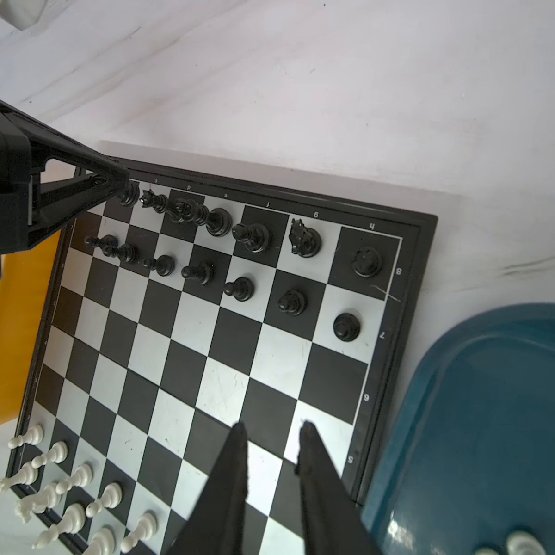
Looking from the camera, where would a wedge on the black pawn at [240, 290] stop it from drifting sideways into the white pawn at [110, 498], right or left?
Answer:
left
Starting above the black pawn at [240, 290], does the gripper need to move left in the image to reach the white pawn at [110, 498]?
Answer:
yes
